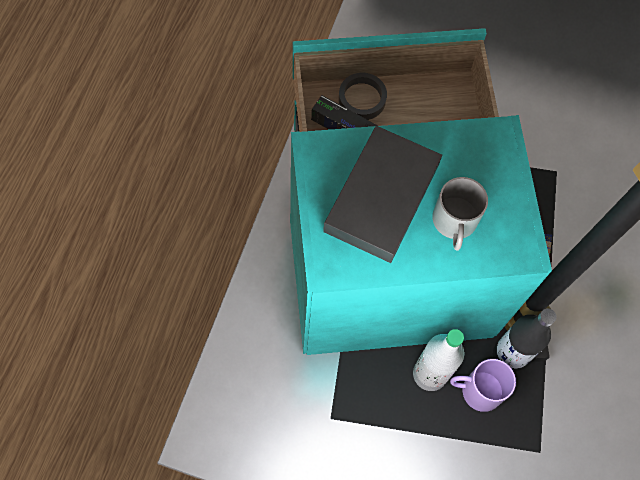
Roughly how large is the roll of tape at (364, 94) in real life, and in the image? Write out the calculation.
True size ≈ 9.6 cm
Edges: (342, 83), (384, 104)
Size in pixels = √((384 - 342)² + (104 - 83)²) = 47 px
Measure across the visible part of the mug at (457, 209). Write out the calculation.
True size ≈ 10.9 cm
Edges: (444, 235), (474, 180)
Size in pixels = √((474 - 444)² + (235 - 180)²) = 63 px
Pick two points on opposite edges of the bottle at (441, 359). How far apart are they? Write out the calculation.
True size ≈ 7.1 cm
Edges: (425, 347), (454, 370)
Size in pixels = √((454 - 425)² + (370 - 347)²) = 37 px
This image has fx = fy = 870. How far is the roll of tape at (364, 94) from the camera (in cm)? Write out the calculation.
Depth = focal length × true size / size in pixels = 870 × 9.6 / 47 = 177.7 cm
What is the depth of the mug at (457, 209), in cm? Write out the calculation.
Depth = focal length × true size / size in pixels = 870 × 10.9 / 63 = 150.5 cm
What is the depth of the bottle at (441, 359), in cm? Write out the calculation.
Depth = focal length × true size / size in pixels = 870 × 7.1 / 37 = 166.9 cm
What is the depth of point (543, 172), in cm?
207.0
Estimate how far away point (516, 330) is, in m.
1.721
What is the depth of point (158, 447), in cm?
252.8
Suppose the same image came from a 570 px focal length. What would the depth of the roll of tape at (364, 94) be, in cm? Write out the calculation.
Depth = focal length × true size / size in pixels = 570 × 9.6 / 47 = 116.4 cm
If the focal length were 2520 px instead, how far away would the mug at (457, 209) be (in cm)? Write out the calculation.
Depth = focal length × true size / size in pixels = 2520 × 10.9 / 63 = 436.0 cm
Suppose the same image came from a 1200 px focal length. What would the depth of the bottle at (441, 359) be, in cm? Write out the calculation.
Depth = focal length × true size / size in pixels = 1200 × 7.1 / 37 = 230.3 cm
